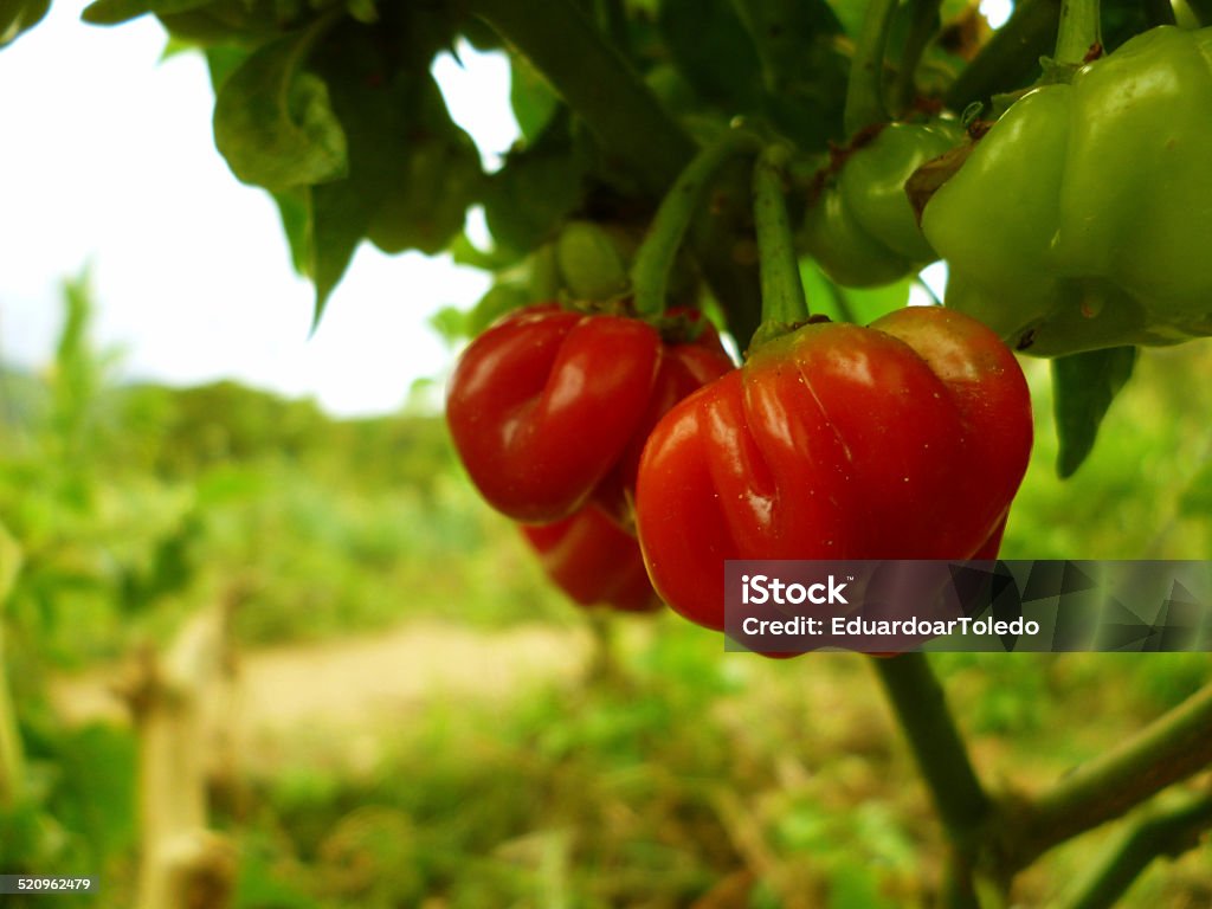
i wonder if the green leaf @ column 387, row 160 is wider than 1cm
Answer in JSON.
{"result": true}

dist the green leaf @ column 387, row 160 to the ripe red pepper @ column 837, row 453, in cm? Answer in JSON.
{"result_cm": 8.4}

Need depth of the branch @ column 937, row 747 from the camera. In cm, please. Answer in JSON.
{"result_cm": 21.2}

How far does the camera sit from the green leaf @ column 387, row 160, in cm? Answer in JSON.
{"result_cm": 20.4}

